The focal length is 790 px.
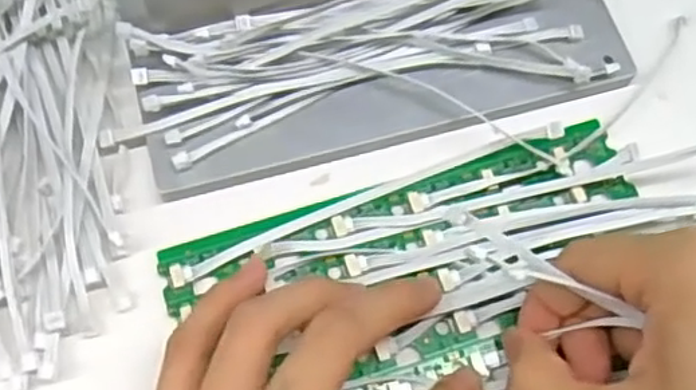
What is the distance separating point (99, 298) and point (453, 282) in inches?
5.06

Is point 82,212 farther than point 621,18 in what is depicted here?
No

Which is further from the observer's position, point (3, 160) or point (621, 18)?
point (621, 18)

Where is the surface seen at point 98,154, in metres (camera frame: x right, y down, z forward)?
(-0.095, -0.016, 0.305)

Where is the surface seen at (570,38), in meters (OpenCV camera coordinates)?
(0.092, -0.065, 0.323)

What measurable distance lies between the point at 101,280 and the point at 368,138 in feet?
0.371

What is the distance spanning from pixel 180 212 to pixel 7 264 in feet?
0.208

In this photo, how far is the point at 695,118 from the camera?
326mm

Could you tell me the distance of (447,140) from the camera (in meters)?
0.315

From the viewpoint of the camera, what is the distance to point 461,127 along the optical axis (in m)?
0.318

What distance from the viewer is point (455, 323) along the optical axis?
0.289 metres

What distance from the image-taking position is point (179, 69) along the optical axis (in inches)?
11.99

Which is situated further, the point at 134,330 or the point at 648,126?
the point at 648,126

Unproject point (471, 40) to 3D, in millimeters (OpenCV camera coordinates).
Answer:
(50, -63, 318)

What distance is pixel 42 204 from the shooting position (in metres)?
0.302

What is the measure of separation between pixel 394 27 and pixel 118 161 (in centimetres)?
12.1

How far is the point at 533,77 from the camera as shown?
318 millimetres

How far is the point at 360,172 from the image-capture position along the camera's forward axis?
31.2 centimetres

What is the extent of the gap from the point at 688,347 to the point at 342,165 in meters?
0.146

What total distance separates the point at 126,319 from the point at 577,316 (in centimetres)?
15.9

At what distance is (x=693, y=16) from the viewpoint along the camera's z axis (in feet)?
1.107
